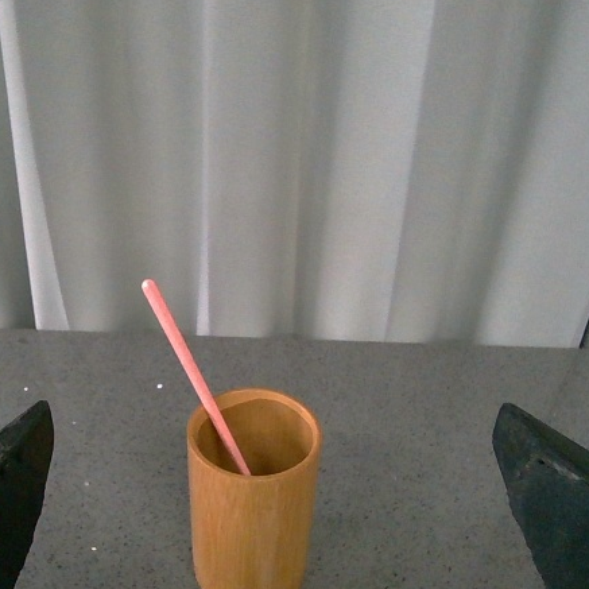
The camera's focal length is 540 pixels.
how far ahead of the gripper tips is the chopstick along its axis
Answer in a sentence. Along the tool axis, the chopstick sits beyond the tool tip by 19.0 centimetres.
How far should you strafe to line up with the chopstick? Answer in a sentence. The lateral shift required before the jaws line up with the chopstick is 2.5 centimetres to the left.
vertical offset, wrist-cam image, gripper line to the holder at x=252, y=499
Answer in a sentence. In the wrist view, the vertical jog that puts the tool tip in line with the holder is 17.7 centimetres down.
